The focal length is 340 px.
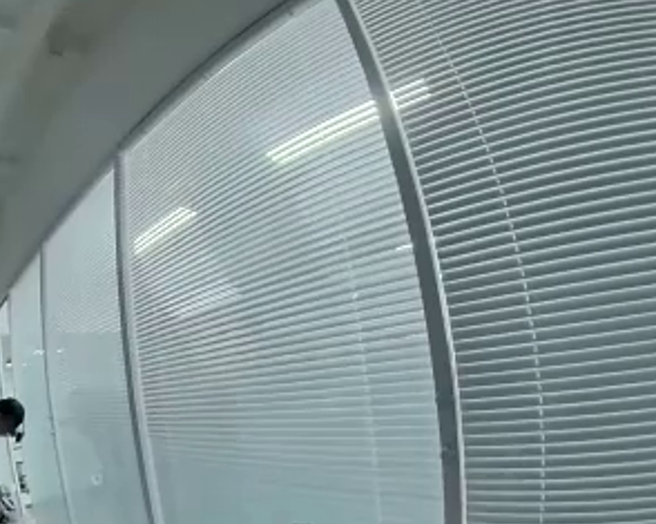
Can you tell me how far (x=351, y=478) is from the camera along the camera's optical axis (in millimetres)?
671

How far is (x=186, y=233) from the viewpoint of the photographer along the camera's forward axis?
106.4 cm

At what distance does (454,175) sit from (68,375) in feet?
6.17

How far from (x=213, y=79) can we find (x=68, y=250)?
1184 mm

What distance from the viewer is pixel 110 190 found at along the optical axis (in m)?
1.34

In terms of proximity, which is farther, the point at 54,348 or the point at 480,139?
the point at 54,348

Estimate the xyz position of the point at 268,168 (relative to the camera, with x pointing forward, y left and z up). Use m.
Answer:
(0.946, 0.157, 0.263)

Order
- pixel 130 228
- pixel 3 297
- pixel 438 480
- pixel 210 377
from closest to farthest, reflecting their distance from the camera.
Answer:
1. pixel 438 480
2. pixel 210 377
3. pixel 130 228
4. pixel 3 297

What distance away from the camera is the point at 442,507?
0.57m

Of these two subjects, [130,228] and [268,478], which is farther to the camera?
[130,228]

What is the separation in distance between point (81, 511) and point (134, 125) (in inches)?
80.66

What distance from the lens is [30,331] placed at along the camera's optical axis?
5.738 feet

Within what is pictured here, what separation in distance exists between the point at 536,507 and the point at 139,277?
136.8 cm

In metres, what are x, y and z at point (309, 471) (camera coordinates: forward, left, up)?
(0.717, 0.033, -0.510)

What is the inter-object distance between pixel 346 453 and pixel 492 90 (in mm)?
863

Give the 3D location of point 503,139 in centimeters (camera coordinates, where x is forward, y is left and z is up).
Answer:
(68.4, -35.5, 26.0)

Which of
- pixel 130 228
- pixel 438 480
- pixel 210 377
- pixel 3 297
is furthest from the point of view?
pixel 3 297

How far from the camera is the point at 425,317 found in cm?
68.0

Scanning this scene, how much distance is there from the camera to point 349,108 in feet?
2.83

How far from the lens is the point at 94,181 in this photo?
4.749ft

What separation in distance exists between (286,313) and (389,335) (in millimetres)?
266

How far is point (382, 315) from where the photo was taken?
0.73 metres

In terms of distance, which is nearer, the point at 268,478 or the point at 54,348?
the point at 268,478
